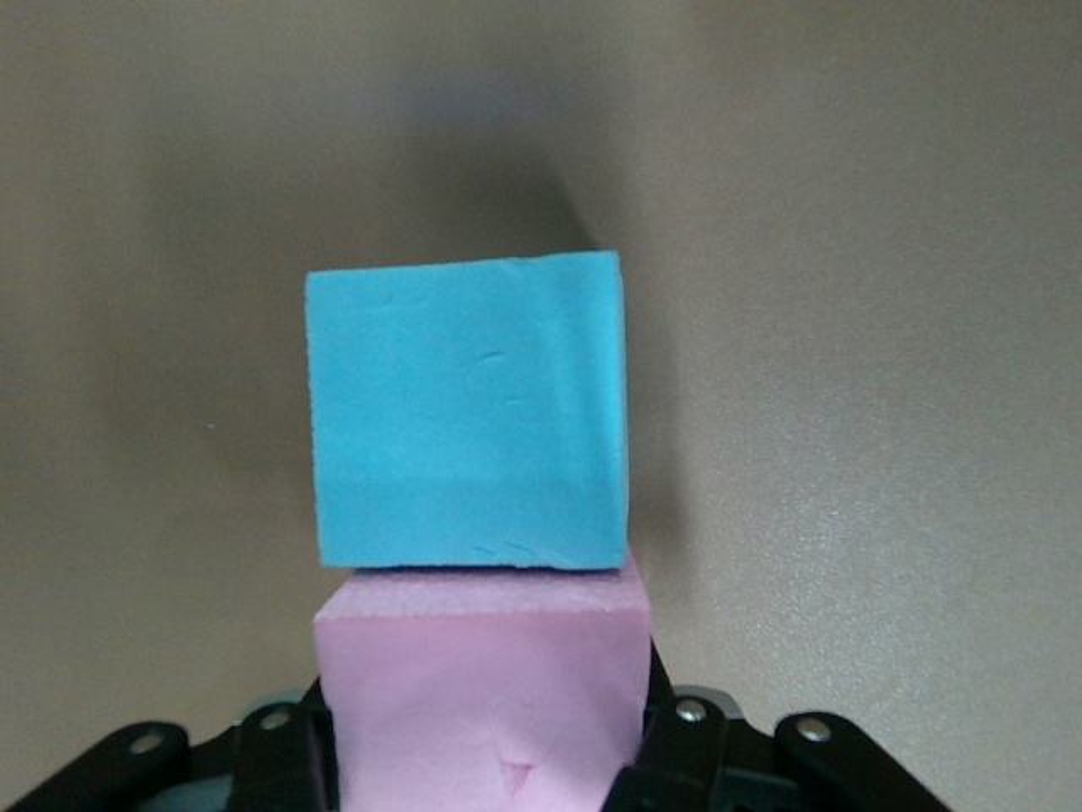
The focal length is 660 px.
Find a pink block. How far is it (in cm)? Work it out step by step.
Position in the image: (486, 692)
Opposite edges: (327, 699), (646, 682)
Apparent size = √((646 - 327)² + (699 - 682)²) = 319 px
True size ≈ 5.8 cm
Distance from the camera = focal length · true size / apparent size = 660 · 5.8 / 319 = 12.0 cm
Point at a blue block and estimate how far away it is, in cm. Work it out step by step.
Position in the image: (467, 379)
Opposite edges: (313, 424), (624, 409)
Apparent size = √((624 - 313)² + (424 - 409)²) = 311 px
True size ≈ 5.9 cm
Distance from the camera = focal length · true size / apparent size = 660 · 5.9 / 311 = 12.5 cm
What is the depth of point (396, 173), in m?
0.183
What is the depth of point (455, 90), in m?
0.179
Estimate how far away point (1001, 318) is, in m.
0.164
